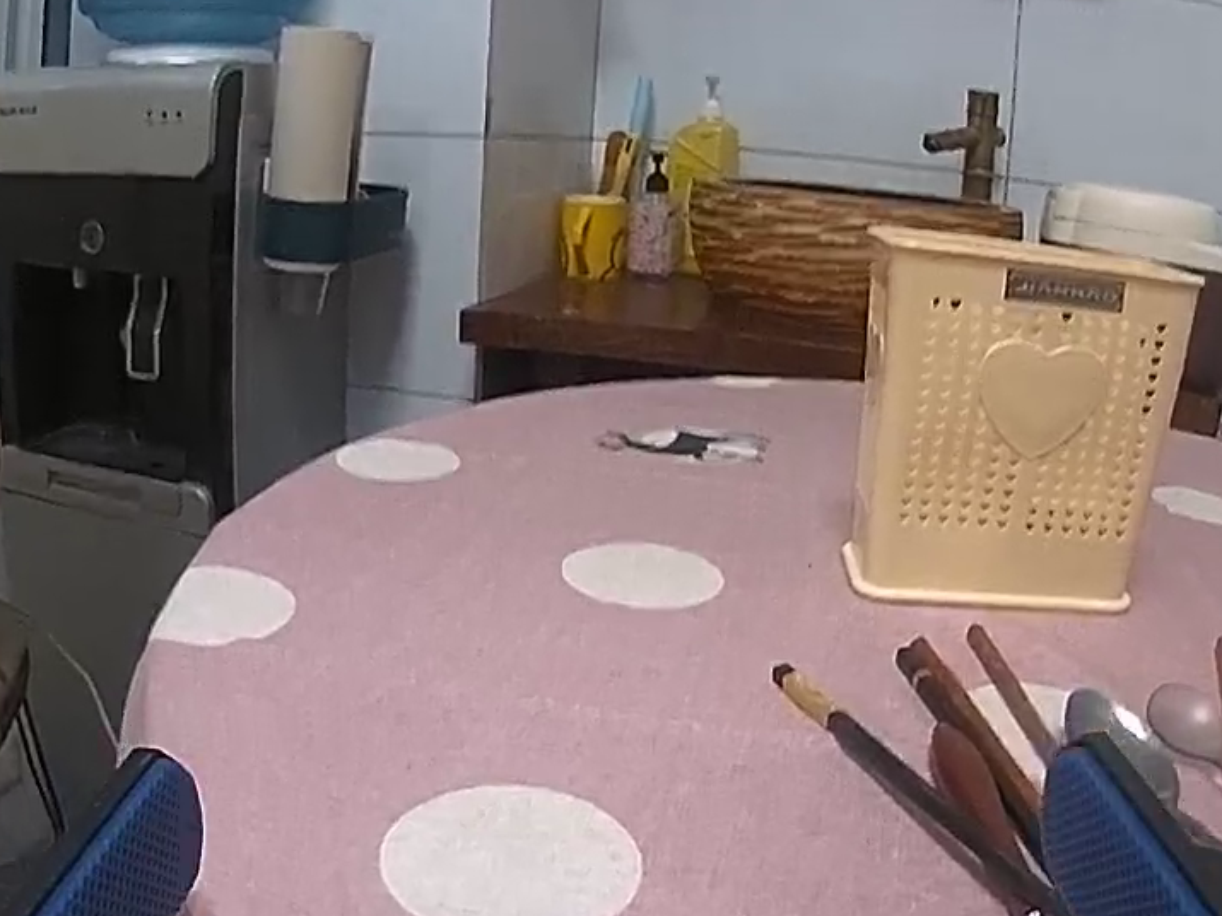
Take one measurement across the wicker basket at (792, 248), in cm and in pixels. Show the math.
Physical span ≈ 14.0 cm
Edges: (844, 326), (858, 190)
Span in pixels = √((858 − 844)² + (326 − 190)²) = 137 px
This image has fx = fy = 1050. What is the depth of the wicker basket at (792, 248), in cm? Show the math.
Distance = focal length × physical span / span in pixels = 1050 × 14.0 / 137 = 107.3 cm
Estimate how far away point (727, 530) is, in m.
0.519
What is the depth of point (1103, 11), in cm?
124.6
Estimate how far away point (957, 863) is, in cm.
27.1
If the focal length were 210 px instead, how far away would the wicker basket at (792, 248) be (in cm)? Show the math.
Distance = focal length × physical span / span in pixels = 210 × 14.0 / 137 = 21.5 cm
